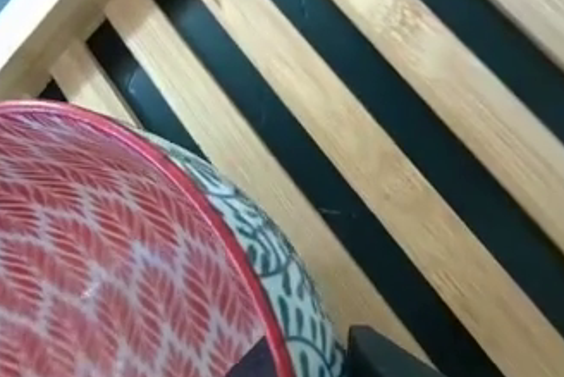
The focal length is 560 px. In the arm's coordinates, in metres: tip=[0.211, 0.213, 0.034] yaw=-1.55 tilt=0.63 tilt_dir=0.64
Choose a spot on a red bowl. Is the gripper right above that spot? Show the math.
Red bowl: at (43, 296)
Going straight down, the gripper lands at: (363, 346)
Offset right in the picture ~ -0.083 m
Offset up in the picture ~ 0.014 m
Picture right, in the arm's axes = (cos(yaw), sin(yaw)) = (cos(-1.55), sin(-1.55)) = (0.021, -1.000)
Picture up, in the arm's axes = (-sin(yaw), cos(yaw)) = (1.000, 0.021)
Move = offset right * picture right + offset up * picture up = -0.083 * (0.021, -1.000) + 0.014 * (1.000, 0.021) = (0.012, 0.083) m
New position = tip + move = (0.211, 0.213) + (0.012, 0.083) = (0.223, 0.296) m
Distance to move = sqrt(0.012**2 + 0.083**2) = 0.084 m
Lined up (within 0.02 m)? 0.084 >= 0.02, so no
